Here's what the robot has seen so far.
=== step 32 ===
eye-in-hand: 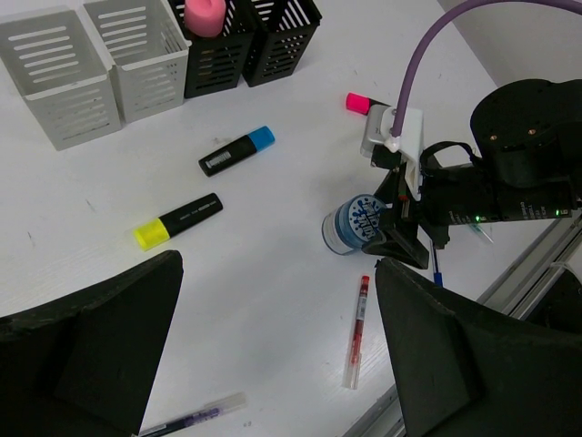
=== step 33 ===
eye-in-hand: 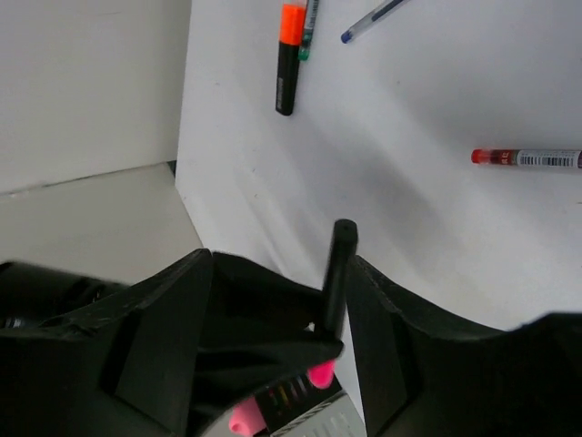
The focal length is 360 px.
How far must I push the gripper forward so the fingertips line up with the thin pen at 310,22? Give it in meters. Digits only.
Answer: 0.272
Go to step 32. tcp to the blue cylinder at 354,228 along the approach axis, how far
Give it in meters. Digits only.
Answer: 0.179
